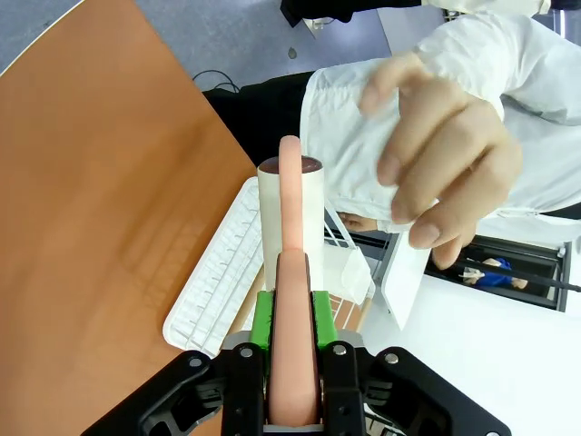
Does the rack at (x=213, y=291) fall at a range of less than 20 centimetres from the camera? no
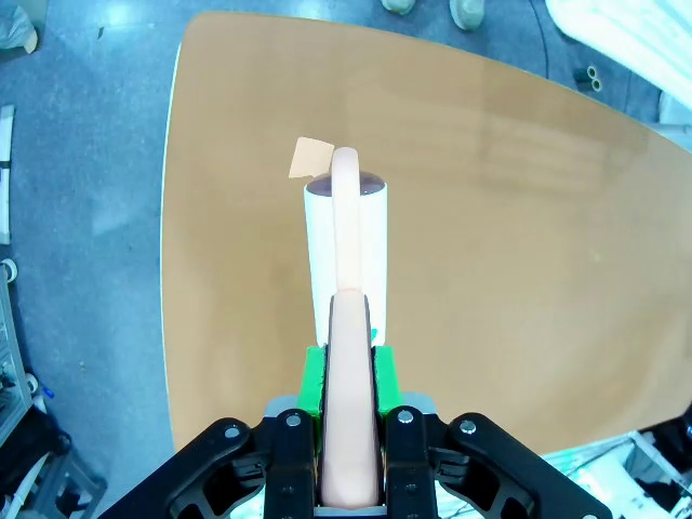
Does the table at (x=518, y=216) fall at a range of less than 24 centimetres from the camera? no
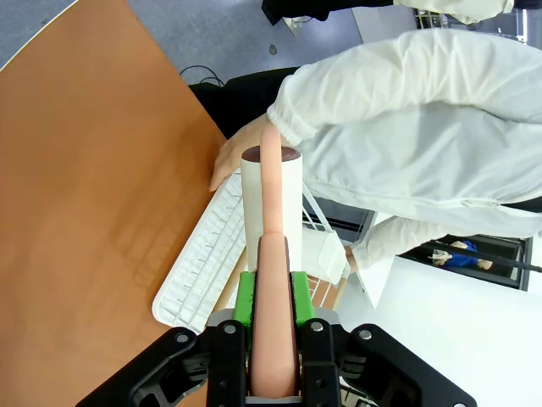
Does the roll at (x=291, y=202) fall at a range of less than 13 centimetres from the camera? no
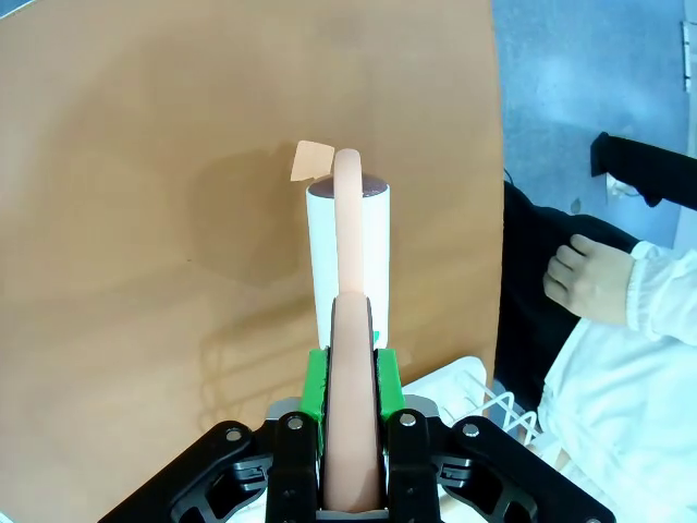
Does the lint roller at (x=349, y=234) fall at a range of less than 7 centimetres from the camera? no
